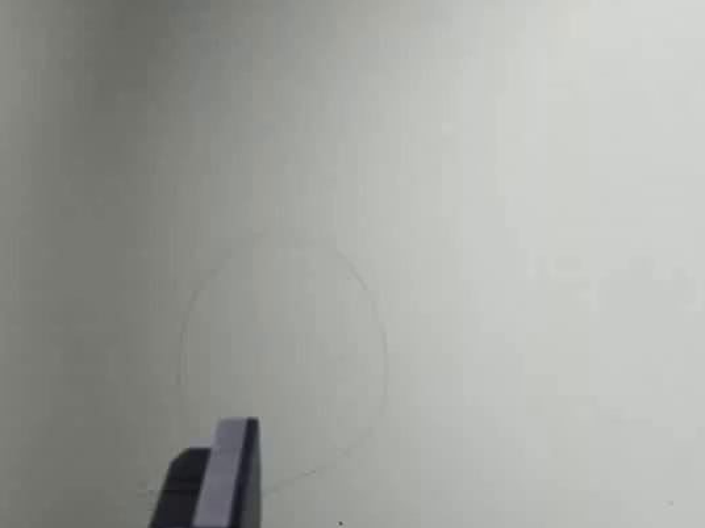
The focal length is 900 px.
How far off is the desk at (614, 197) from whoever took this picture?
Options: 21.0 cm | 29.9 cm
29.9 cm
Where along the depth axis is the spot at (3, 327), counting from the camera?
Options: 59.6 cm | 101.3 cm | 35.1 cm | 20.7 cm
35.1 cm
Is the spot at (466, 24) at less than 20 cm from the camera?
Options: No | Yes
No
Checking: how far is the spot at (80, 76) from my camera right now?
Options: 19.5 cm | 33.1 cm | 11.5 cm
33.1 cm
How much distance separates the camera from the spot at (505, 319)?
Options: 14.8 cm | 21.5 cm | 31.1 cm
31.1 cm
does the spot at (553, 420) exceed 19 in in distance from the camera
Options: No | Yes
No
